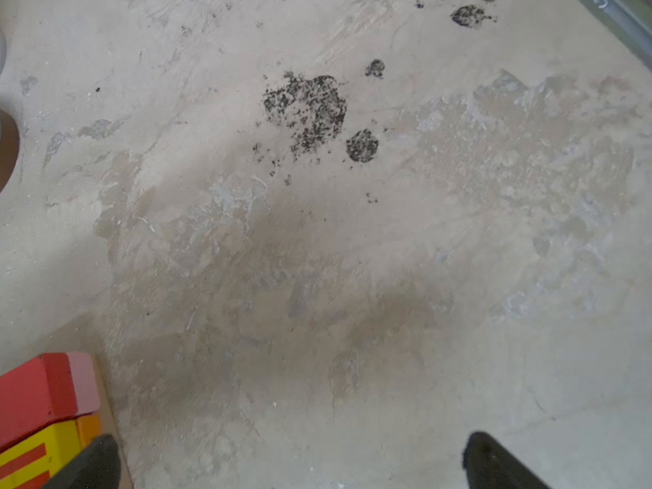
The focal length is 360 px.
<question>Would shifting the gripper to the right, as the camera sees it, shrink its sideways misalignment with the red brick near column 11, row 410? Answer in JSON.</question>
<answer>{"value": "no"}</answer>
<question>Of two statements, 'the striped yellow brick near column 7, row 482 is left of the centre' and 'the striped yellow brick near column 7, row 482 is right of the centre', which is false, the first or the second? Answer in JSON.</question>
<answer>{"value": "the second"}</answer>
